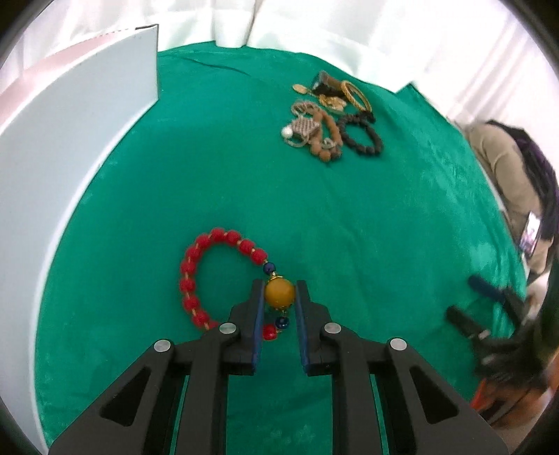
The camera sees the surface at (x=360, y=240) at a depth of 6.6 in.
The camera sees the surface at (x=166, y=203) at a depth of 5.5 in.
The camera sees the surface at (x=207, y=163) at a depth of 6.5 in.
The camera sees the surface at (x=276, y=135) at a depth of 8.1 in.
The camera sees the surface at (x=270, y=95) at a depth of 9.2 in.
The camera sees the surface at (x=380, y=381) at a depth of 2.4 in.
